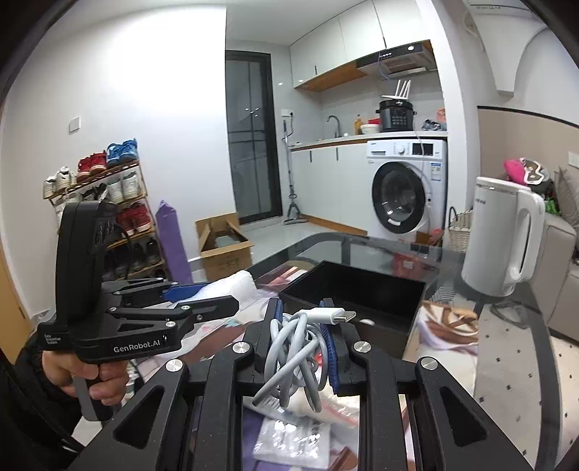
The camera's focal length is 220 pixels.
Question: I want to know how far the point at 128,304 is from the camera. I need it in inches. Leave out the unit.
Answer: 6.2

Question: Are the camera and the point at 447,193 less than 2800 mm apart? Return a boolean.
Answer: True

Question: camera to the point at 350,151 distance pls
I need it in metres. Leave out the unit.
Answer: 1.721

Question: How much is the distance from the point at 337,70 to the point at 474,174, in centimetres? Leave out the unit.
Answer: 163.3

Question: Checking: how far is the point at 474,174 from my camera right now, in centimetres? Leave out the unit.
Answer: 108.5

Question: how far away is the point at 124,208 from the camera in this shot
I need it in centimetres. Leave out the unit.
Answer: 99.3

